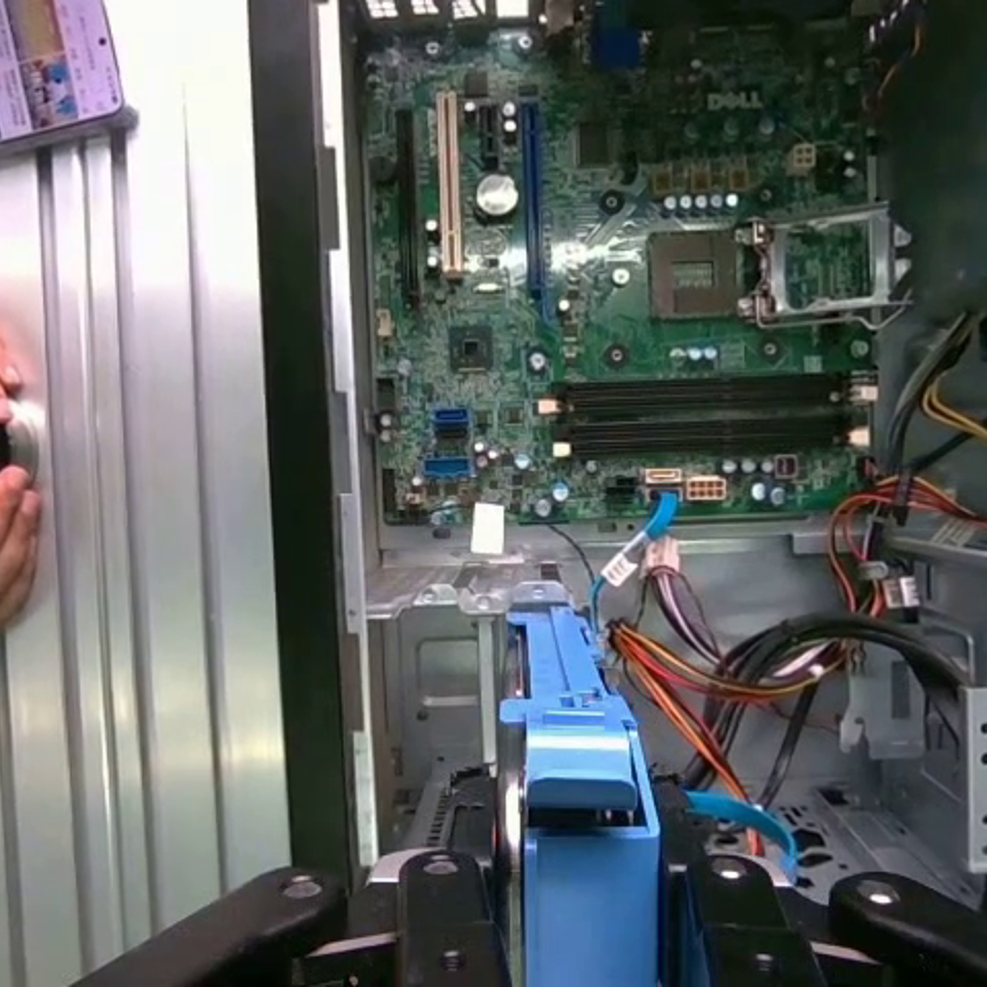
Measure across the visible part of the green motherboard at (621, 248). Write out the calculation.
Actual size ≈ 21.7 cm
Opposite edges: (616, 68), (629, 514)
Size in pixels = √((629 - 616)² + (514 - 68)²) = 446 px
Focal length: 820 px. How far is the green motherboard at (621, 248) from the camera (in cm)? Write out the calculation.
Depth = focal length · actual size / size in pixels = 820 · 21.7 / 446 = 39.9 cm
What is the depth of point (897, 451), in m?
0.39
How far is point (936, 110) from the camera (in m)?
0.34
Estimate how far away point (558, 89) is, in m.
0.40
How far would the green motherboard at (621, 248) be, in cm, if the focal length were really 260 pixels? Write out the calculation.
Depth = focal length · actual size / size in pixels = 260 · 21.7 / 446 = 12.7 cm
